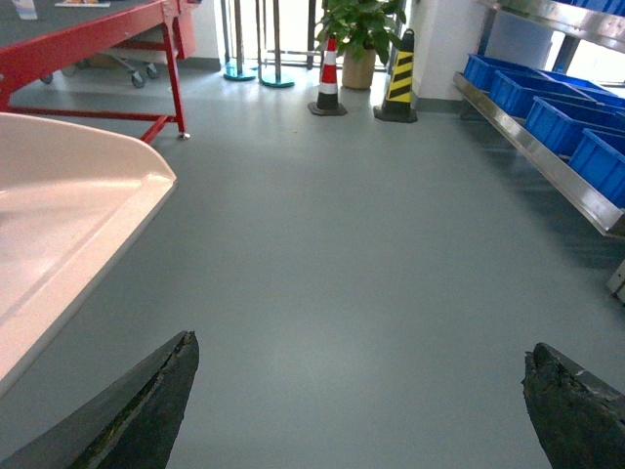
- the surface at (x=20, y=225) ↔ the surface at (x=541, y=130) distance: 2.20 m.
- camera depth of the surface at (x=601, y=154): 1.57 m.
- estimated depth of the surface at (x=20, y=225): 0.25 m.
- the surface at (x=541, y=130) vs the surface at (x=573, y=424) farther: The surface at (x=541, y=130).
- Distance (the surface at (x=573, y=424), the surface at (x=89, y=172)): 0.31 m.
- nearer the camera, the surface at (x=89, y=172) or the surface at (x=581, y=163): The surface at (x=89, y=172).
